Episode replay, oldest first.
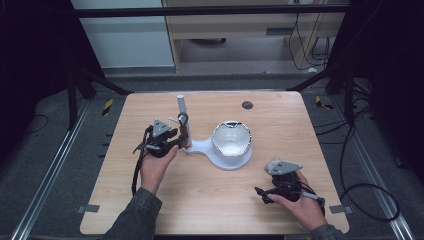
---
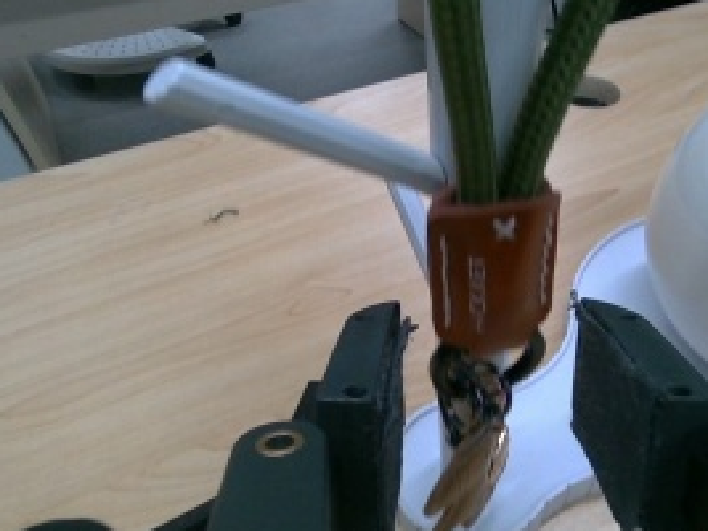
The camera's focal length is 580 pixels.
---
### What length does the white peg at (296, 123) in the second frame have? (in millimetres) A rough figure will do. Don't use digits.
fifty-two millimetres

